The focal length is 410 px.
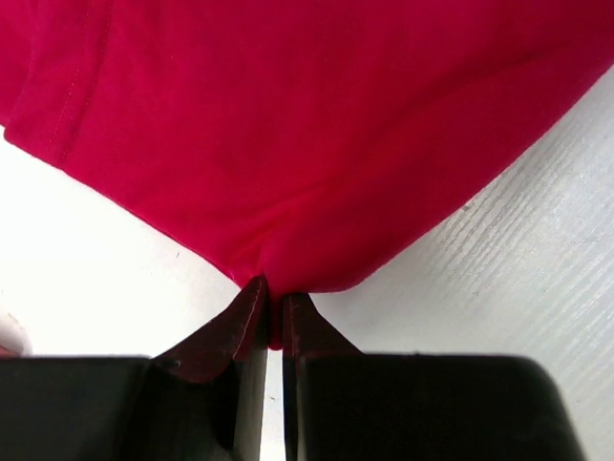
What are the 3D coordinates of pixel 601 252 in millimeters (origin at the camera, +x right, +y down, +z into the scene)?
(107, 8, 150)

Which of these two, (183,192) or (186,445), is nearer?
(186,445)

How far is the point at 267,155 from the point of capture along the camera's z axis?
160 millimetres

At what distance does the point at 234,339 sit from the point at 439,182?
9.3cm

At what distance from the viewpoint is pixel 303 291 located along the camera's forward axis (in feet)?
0.455

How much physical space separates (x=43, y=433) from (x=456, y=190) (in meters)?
0.140

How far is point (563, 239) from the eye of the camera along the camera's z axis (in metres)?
0.152

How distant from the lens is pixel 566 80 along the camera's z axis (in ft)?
0.439

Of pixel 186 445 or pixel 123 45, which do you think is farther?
pixel 123 45

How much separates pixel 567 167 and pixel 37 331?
0.267m

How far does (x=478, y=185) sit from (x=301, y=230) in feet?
0.211

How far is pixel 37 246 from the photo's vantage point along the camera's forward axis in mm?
204

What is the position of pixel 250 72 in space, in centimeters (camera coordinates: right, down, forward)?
(-2.1, -5.8, 15.1)

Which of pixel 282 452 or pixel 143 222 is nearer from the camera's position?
pixel 143 222

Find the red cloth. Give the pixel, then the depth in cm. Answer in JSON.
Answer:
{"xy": [308, 141], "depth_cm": 15.5}

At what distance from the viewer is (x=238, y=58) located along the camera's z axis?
0.492 feet

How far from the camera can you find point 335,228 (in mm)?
151

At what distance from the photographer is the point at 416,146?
0.144m
